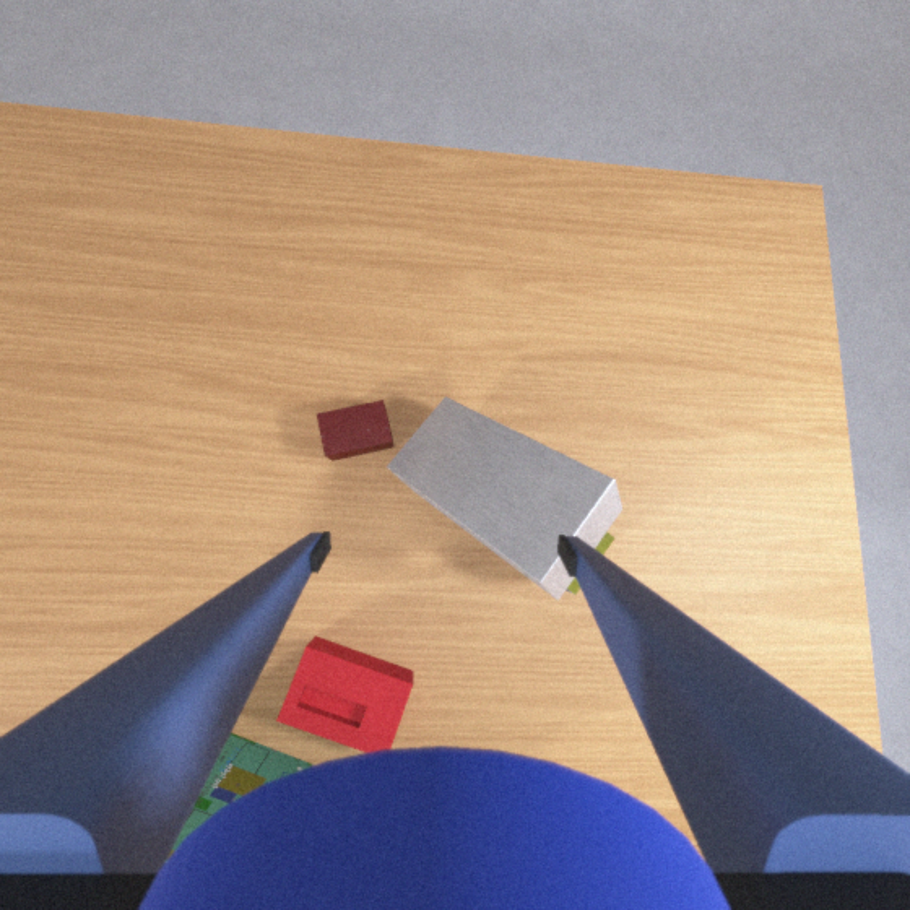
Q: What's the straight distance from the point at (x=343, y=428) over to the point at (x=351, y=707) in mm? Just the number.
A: 220
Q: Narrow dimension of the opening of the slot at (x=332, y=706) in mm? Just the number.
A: 16
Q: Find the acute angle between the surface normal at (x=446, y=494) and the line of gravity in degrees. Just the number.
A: 37
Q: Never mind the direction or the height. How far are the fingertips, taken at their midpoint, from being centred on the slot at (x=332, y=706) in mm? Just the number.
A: 153
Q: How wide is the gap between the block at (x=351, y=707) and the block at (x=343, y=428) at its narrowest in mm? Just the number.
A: 148
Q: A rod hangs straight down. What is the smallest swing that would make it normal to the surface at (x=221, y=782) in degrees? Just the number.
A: 90
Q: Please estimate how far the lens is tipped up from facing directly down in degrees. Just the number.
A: 10
